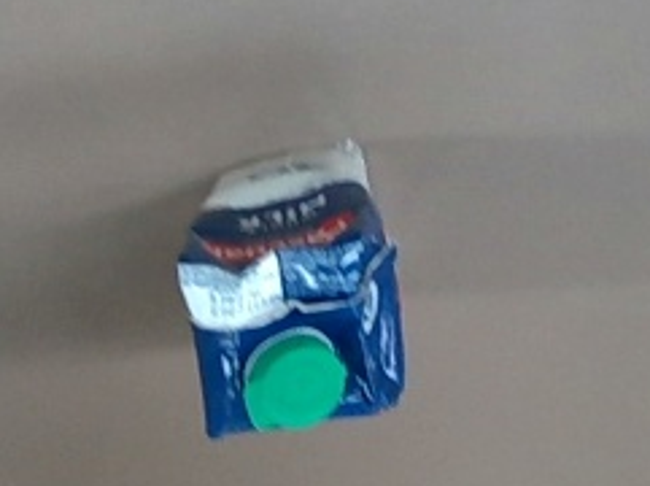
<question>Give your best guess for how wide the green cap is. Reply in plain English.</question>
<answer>Looks like 3.3 centimeters.</answer>
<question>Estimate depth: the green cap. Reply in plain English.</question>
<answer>I'd say 34.3 centimeters.</answer>
